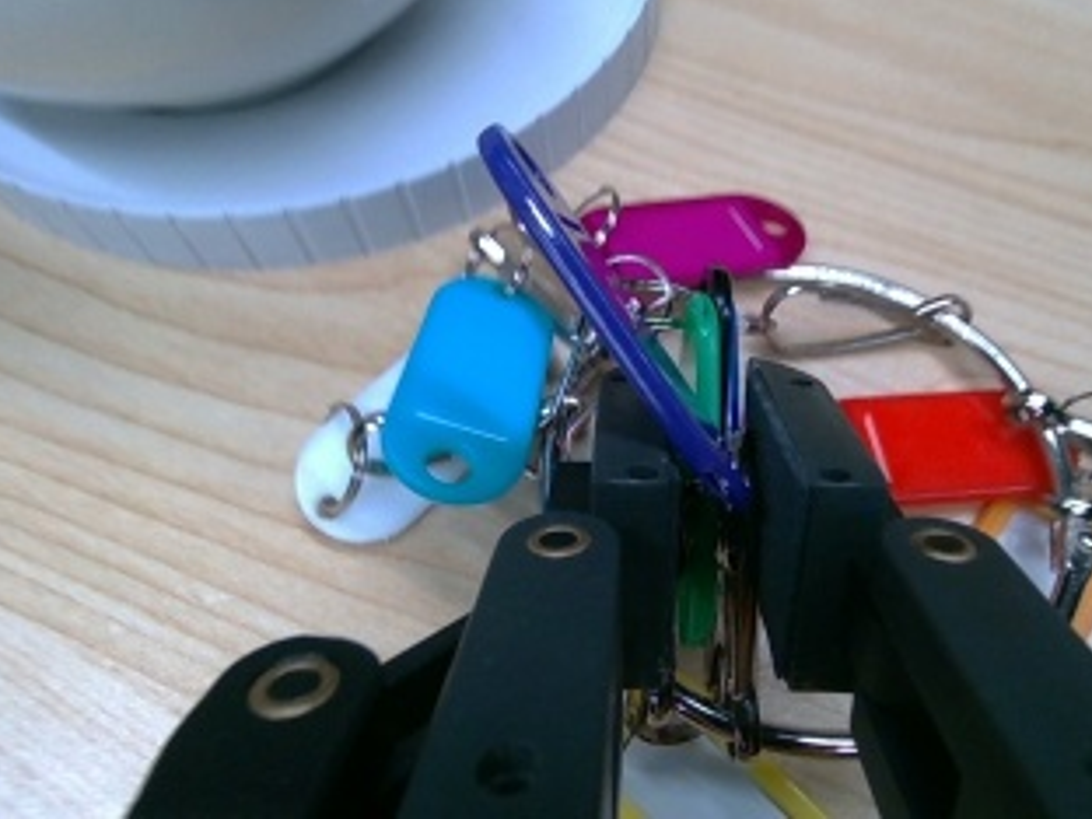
(1) If the magenta tag at (698,232) stays put, which way does the light blue tag at (467,390) go to reach it, right or left?
Solution: right
(2) Is the light blue tag at (467,390) more than 40 mm wide?
Solution: no
(3) To place the stand at (428,173) at the red tag at (932,442), which direction across the image would it travel, left or right?
Solution: right
(4) In this photo, which way must the red tag at (932,442) travel vertically to reach the stand at (428,173): up or down?
Solution: up
(5) Would a robot that picked up the stand at (428,173) and carried it to the light blue tag at (467,390) need to move it farther from the camera or closer to the camera?
Solution: closer
(6) In the image, to move the stand at (428,173) to the light blue tag at (467,390), is the direction down or up?
Solution: down
